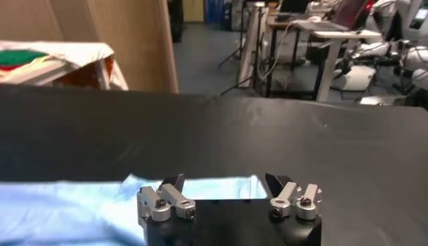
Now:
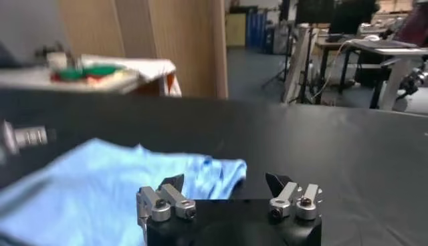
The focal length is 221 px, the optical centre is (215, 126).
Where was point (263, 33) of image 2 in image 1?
[221, 8]
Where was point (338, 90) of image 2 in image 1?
[290, 68]
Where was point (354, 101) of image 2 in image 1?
[304, 79]
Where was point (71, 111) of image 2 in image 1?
out of view
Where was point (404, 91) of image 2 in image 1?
[341, 70]
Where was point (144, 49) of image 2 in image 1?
[81, 28]
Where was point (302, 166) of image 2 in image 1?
[203, 168]
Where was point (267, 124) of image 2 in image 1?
[183, 120]
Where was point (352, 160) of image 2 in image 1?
[251, 158]
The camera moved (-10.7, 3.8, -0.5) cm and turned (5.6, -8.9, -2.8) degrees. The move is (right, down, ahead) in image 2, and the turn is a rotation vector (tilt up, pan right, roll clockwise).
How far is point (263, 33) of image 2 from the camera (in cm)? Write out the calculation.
Match in image 1: (221, 8)
Lens distortion: small
With the camera's turn undone = (221, 8) rotated by (-5.6, 8.9, 2.8) degrees = (260, 34)
Shift in x = 260 − 263 = -3 px, too small to triangulate
Depth by eye ≈ 639.7 cm
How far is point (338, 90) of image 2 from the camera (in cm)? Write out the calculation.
Match in image 1: (290, 68)
Lens distortion: small
With the camera's turn undone = (290, 68) rotated by (-5.6, 8.9, 2.8) degrees = (331, 92)
Shift in x = 331 − 338 = -7 px, too small to triangulate
Depth by eye ≈ 315.0 cm
